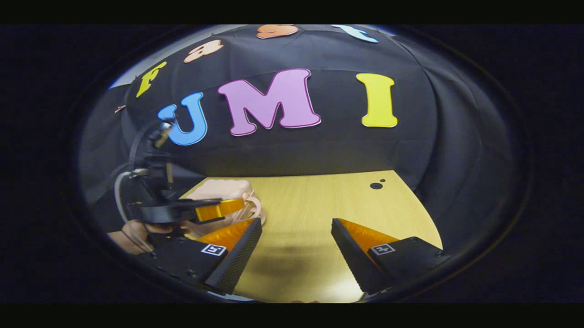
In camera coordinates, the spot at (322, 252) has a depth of 29.4 centimetres.
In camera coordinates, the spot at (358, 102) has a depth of 38.4 centimetres.
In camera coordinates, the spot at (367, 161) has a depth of 55.0 centimetres.
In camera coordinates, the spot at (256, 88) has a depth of 38.3 centimetres.
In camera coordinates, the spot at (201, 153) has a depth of 61.1 centimetres.
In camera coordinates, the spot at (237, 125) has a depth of 49.2 centimetres.
